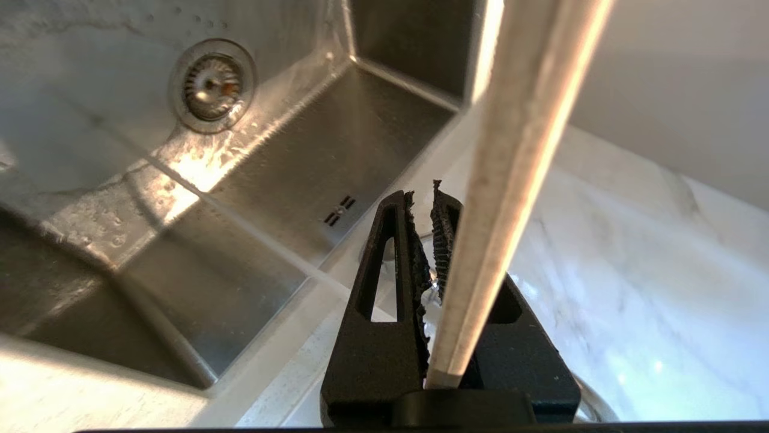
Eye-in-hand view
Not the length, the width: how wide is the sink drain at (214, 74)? Best guess: 0.102 meters.
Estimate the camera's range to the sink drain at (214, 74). Close to 0.453 meters.
